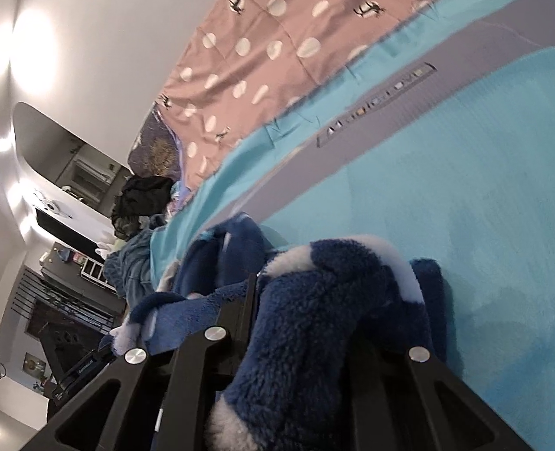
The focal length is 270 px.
The picture puts point (99,132) at a depth of 1.525 meters.
The z-distance from the camera to point (502,197) is 0.110 meters.
Along the camera's viewing axis, point (210,104) is 0.992 meters out.
